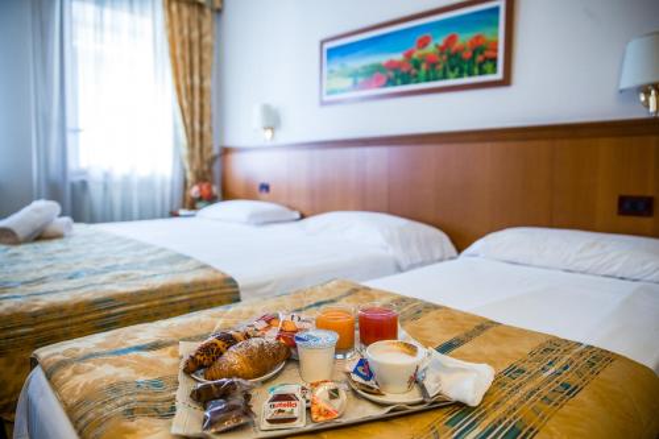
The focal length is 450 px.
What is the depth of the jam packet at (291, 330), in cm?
93.1
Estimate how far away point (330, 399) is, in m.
0.709
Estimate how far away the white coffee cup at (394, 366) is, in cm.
73.9
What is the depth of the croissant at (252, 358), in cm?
79.5
